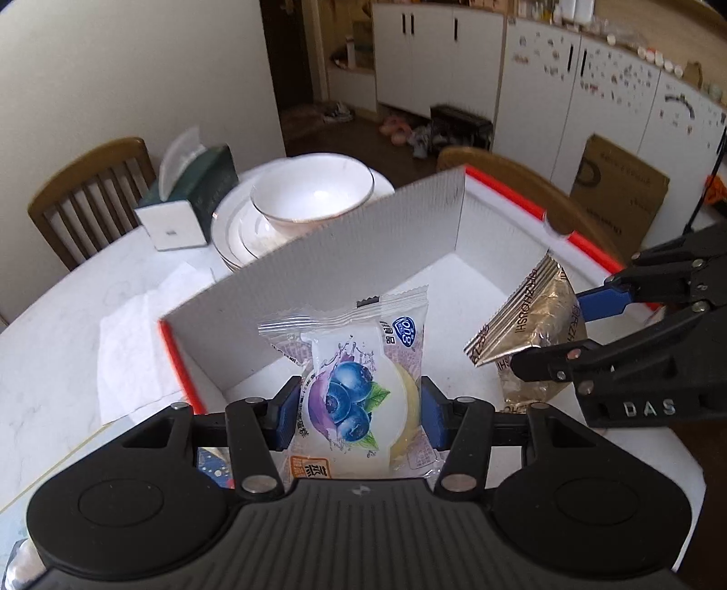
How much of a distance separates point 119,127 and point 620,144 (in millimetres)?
1987

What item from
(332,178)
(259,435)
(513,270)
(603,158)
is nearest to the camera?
(259,435)

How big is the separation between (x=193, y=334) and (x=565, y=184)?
6.151 feet

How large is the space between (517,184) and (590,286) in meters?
0.263

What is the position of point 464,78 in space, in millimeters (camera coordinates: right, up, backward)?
(604, 1284, -1575)

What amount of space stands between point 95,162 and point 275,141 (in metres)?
0.675

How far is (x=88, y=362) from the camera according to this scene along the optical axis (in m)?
0.291

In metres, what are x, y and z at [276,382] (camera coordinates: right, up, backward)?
(-0.069, -0.066, -0.273)

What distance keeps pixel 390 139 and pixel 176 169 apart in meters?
2.113

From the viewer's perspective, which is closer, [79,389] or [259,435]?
[259,435]

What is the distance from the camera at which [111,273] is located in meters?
0.379

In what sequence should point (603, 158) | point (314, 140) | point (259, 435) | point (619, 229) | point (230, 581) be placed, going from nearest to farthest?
point (230, 581)
point (259, 435)
point (603, 158)
point (619, 229)
point (314, 140)

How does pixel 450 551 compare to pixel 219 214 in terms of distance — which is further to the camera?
pixel 219 214

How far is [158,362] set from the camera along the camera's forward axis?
288 mm

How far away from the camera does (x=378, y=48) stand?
187.2 centimetres

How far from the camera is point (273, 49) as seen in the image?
2.138m

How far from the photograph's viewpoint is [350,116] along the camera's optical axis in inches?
94.89

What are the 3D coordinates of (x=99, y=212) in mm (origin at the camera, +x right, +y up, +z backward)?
(-834, 291, -830)

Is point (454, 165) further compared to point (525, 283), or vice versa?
point (454, 165)

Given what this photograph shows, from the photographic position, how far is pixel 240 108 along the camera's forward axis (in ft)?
3.226

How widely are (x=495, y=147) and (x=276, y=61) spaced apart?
6.233ft

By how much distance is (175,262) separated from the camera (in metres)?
0.380

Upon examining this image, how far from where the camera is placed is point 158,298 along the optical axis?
33.8 cm
